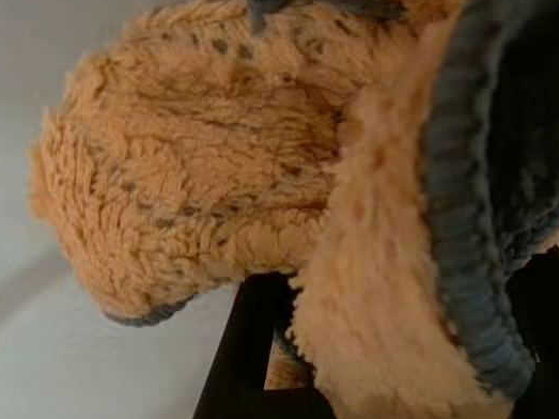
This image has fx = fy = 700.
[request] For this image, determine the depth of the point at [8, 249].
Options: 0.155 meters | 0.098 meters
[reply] 0.155 meters
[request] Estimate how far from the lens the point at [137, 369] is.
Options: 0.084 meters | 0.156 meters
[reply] 0.156 meters
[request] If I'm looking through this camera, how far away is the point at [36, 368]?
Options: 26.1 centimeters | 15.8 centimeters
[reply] 15.8 centimeters
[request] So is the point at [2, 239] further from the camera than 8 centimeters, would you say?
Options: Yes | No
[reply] Yes
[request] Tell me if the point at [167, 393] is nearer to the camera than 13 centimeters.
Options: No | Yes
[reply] No
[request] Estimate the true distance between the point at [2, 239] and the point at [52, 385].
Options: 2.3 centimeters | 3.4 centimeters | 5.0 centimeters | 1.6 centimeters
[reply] 3.4 centimeters
